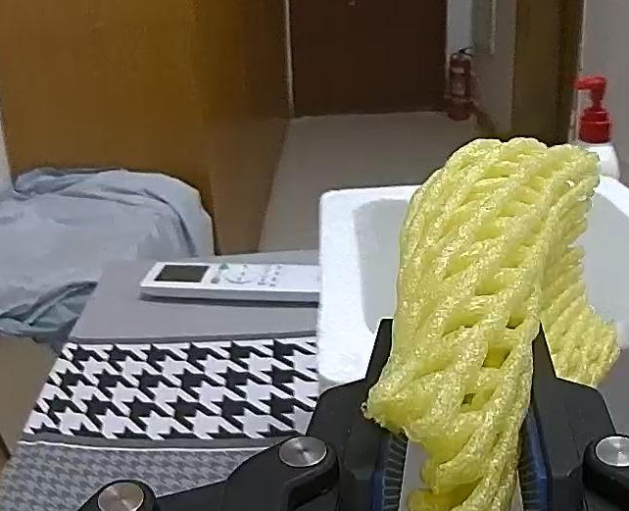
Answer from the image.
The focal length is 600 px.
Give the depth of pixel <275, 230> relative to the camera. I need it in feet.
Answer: around 8.1 ft
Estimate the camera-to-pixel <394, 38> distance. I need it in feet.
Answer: around 12.3 ft
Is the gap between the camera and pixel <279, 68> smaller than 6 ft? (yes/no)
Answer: no
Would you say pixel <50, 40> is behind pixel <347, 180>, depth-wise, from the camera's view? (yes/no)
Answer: no
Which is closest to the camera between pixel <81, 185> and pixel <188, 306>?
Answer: pixel <188, 306>
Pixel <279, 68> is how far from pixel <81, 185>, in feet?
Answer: around 6.7 ft
